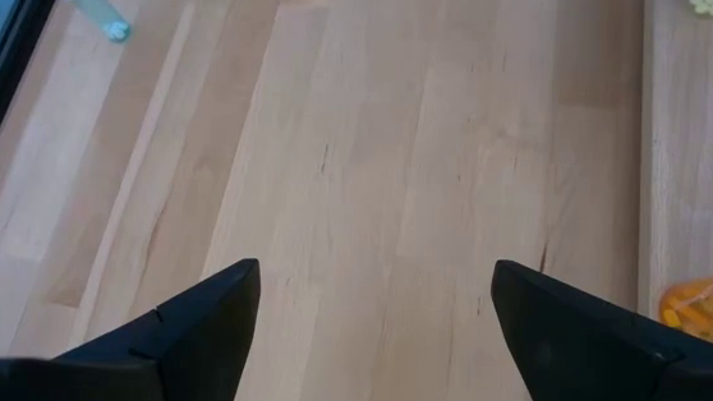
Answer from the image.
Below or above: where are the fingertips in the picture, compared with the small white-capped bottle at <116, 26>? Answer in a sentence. In the picture, the fingertips are below the small white-capped bottle at <116, 26>.
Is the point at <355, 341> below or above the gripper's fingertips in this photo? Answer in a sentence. The point at <355, 341> appears below the gripper's fingertips in the photo.
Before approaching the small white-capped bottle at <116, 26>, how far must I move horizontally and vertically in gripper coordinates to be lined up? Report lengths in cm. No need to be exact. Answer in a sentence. To center the small white-capped bottle at <116, 26> on the tool axis, the gripper moves 22 cm left and 9 cm up.
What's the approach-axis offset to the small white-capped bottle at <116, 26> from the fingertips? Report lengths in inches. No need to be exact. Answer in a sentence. Counting only the direction the gripper points, the small white-capped bottle at <116, 26> is ahead of the jaw tips by 13 in.
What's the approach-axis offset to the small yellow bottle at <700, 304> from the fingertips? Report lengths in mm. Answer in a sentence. In the gripper's forward direction, the gap from the tips to the small yellow bottle at <700, 304> measures 87 mm.
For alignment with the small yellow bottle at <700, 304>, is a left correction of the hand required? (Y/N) N.
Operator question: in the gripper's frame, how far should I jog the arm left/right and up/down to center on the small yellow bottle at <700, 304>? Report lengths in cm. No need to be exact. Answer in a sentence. In the end effector's frame, pointing the fingers straight at the small yellow bottle at <700, 304> calls for a shift of 18 cm right and 6 cm down.
